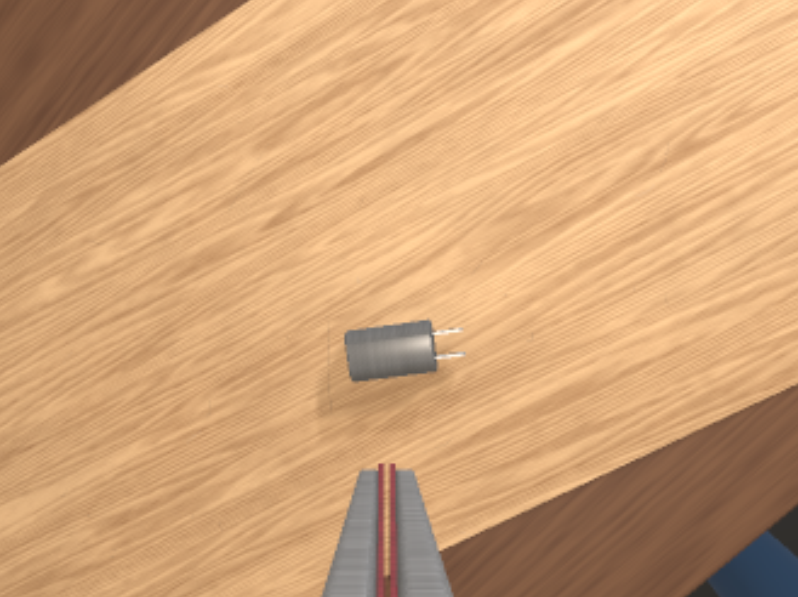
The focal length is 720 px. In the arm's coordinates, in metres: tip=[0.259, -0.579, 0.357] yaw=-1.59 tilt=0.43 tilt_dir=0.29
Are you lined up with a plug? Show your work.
Plug: pixel (394, 350)
Going straight down, the gripper lands at: (453, 348)
Gap right in the picture ≈ -0.030 m
Gap up in the picture ≈ 0.000 m
Picture right, in the arm's axes = (cos(yaw), sin(yaw)) = (cos(-1.59), sin(-1.59)) = (-0.019, -1.000)
Picture up, in the arm's axes = (-sin(yaw), cos(yaw)) = (1.000, -0.019)
Move = gap right × picture right + gap up × picture up = -0.030 × (-0.019, -1.000) + 0.000 × (1.000, -0.019) = (0.001, 0.030) m
Goal = tip + move = (0.259, -0.579) + (0.001, 0.030) = (0.260, -0.549) m
Length of the move = √(0.001² + 0.030²) = 0.030 m
Lined up (within 0.02 m)? 0.030 ≥ 0.02, so no
